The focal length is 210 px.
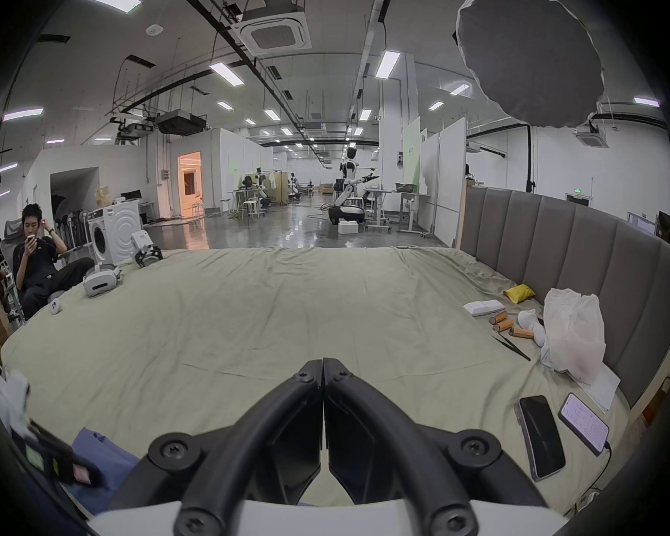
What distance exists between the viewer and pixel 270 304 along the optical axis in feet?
1.755

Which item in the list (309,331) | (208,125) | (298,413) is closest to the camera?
(298,413)

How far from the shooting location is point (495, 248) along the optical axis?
736 millimetres

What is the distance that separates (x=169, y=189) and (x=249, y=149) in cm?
317.8

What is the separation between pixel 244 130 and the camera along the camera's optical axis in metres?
6.133

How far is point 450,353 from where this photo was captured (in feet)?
1.218

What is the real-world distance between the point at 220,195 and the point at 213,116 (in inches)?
117.35

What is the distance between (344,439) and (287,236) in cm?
351.4

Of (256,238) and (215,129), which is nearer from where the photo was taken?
(256,238)

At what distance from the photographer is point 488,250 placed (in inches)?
30.90

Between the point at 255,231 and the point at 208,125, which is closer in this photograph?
the point at 255,231

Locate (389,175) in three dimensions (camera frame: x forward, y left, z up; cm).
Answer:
(531.6, -148.5, 249.3)

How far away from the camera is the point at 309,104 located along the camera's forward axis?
6.070 m

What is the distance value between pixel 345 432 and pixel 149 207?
8329 millimetres

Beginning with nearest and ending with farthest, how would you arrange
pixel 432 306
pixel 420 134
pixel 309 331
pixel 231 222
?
pixel 309 331 → pixel 432 306 → pixel 420 134 → pixel 231 222

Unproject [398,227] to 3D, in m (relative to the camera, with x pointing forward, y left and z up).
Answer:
(4.064, -1.258, 0.796)

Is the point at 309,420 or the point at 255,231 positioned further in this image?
the point at 255,231

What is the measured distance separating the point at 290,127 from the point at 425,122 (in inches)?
185.48

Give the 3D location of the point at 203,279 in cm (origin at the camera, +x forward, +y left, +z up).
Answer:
(66.7, 46.8, -3.9)

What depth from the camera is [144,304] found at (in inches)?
18.51

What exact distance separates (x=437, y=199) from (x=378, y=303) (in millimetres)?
3169

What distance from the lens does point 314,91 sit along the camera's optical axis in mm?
5624

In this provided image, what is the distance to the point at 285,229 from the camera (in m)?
3.902
